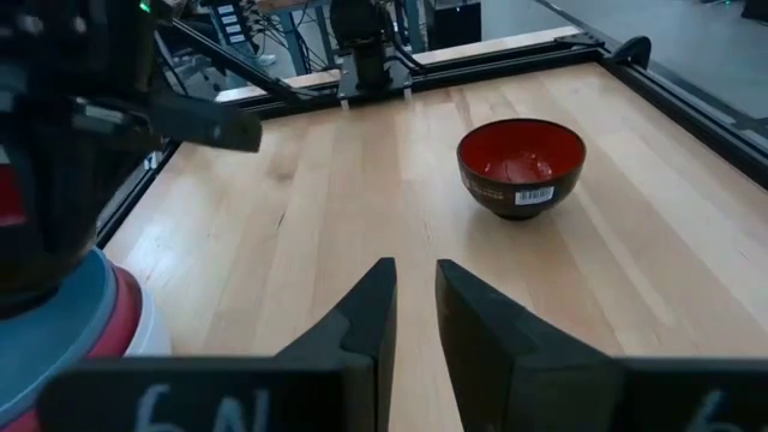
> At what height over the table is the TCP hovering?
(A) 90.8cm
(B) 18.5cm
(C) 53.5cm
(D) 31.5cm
B
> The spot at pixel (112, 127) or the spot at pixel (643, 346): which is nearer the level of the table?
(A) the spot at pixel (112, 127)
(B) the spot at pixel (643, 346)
B
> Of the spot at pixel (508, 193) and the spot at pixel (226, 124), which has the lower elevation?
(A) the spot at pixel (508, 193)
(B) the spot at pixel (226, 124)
A
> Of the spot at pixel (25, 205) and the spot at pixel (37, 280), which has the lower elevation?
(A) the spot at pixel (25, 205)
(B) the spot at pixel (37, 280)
B
